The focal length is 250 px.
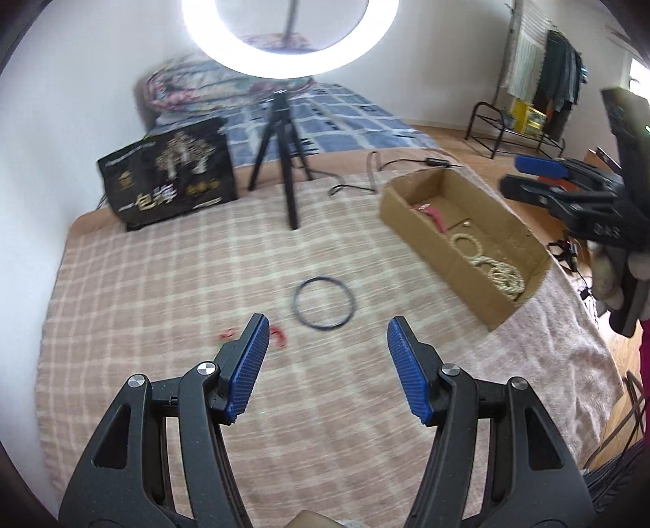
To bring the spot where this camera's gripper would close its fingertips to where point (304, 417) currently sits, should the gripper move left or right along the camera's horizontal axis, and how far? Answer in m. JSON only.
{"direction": "left", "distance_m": 0.021}

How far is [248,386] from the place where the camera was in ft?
0.27

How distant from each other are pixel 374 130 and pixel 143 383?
80.0 cm

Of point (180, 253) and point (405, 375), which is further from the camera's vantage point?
point (180, 253)

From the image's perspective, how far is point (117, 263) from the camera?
0.977 ft

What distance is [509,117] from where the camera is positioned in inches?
52.64

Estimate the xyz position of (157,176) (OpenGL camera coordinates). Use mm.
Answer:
(-269, 128, -318)

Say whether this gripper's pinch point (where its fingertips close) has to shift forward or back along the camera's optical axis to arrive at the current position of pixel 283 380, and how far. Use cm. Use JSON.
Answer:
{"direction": "forward", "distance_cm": 9.4}

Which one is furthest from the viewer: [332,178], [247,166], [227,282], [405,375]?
[247,166]

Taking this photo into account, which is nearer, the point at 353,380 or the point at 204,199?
the point at 353,380

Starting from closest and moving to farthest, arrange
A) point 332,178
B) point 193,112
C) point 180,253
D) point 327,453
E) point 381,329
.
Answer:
point 327,453 < point 381,329 < point 180,253 < point 332,178 < point 193,112

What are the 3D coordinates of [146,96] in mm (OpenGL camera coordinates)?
(-694, 620, -623)

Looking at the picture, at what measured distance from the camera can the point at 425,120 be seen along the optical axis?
167.8cm

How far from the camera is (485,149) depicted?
61.10 inches

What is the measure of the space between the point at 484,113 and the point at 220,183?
2191 millimetres

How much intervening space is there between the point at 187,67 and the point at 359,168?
2.631 ft

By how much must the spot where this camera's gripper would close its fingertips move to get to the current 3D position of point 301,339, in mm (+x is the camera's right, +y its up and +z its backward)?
(-27, -53, -125)

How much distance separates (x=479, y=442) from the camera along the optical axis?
17.2 cm

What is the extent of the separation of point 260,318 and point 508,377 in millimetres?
300

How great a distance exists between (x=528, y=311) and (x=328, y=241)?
0.33m

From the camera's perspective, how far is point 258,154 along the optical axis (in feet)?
1.23

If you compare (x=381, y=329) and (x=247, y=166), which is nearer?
(x=381, y=329)

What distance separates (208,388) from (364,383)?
0.639 ft

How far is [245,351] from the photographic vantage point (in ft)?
0.29

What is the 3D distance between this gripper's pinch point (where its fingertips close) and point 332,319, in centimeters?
14.7

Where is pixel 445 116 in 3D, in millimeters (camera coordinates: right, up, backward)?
(989, 1167, -1681)

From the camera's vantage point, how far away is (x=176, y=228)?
1.166 feet
